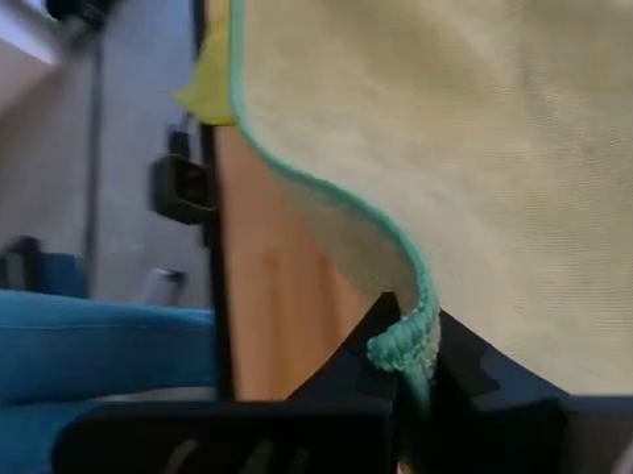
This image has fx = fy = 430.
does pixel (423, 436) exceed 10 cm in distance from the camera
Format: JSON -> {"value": false}
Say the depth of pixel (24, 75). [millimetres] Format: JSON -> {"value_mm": 2754}
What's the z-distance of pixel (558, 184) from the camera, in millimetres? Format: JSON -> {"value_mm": 213}
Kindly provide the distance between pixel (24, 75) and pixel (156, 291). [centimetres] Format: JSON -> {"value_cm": 204.0}
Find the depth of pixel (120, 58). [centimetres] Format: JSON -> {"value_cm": 235.4}
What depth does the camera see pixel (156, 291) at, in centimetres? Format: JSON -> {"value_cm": 155.1}
